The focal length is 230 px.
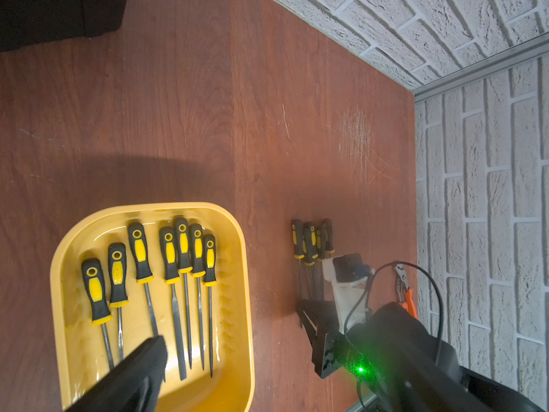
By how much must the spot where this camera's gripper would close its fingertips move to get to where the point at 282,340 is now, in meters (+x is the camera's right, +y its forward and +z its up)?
(0.013, 0.282, -0.156)

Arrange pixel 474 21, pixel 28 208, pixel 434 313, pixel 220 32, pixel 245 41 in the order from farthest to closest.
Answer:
1. pixel 434 313
2. pixel 474 21
3. pixel 245 41
4. pixel 220 32
5. pixel 28 208

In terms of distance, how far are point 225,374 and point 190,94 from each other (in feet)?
1.13

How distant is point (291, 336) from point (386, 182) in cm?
42.1

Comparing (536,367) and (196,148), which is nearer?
(196,148)

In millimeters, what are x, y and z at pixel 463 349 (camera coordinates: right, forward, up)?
(533, 636, -379)

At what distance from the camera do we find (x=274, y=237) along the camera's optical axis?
37.5cm

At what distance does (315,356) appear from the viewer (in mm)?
315

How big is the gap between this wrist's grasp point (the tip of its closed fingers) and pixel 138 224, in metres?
0.22

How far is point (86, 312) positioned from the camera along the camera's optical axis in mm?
226

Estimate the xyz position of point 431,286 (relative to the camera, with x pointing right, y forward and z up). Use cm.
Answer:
(47.9, 69.2, -22.9)

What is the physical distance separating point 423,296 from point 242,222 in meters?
0.67

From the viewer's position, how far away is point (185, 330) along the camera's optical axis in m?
0.29

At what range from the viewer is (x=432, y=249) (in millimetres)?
696

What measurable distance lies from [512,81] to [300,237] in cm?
65.9

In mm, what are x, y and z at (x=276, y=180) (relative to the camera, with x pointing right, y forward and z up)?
(3, 380, 38)

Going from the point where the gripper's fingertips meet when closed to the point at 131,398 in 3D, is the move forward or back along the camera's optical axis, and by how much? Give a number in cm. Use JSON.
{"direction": "back", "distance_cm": 2.3}

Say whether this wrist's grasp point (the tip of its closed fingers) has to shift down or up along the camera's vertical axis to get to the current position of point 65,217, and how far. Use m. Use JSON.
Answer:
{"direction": "up", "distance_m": 0.042}

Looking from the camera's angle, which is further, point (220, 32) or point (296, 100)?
point (296, 100)

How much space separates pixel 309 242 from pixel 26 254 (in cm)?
34.2

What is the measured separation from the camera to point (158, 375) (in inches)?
3.41

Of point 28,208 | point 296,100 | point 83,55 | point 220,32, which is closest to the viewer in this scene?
point 28,208

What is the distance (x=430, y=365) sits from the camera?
2.80 inches

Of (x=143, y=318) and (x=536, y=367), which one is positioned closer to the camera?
(x=143, y=318)

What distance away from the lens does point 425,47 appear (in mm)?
544

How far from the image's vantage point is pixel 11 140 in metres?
0.21

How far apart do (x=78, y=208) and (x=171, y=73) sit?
0.18m
